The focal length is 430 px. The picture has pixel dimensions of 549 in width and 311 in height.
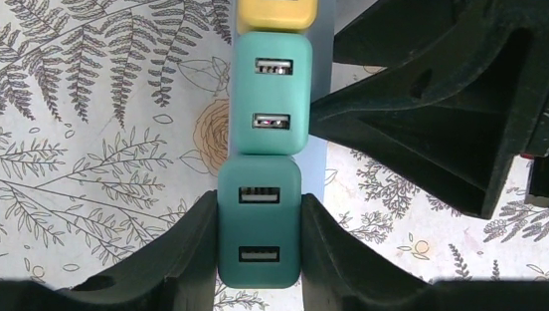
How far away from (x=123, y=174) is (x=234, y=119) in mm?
97

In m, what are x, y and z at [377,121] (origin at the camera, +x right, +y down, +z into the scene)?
(0.036, -0.012, 0.151)

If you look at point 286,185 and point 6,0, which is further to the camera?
point 6,0

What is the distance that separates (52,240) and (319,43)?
163mm

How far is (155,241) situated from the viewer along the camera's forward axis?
0.10m

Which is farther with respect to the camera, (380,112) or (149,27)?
(149,27)

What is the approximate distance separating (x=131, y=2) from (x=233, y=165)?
0.12m

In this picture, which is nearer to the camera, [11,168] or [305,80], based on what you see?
[305,80]

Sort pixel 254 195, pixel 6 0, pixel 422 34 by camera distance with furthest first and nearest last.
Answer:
pixel 6 0 > pixel 422 34 > pixel 254 195

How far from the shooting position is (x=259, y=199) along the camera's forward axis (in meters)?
0.13

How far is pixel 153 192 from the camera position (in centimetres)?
21.4

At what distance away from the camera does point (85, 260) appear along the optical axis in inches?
8.50

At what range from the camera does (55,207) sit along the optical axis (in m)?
0.21

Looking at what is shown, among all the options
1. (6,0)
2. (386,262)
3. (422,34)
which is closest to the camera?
(386,262)

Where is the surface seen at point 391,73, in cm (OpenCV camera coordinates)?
(3.5, -2.5, 12.9)

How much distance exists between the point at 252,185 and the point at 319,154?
0.07 metres

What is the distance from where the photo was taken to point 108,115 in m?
0.21

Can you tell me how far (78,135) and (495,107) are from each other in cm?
18.2

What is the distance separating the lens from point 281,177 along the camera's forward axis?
0.13 metres

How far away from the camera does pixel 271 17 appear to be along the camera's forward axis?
0.447 ft

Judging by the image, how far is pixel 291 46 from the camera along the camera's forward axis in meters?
0.14

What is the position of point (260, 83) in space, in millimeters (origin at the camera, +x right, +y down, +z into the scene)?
(-5, -23, 138)

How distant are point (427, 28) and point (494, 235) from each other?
0.433 ft
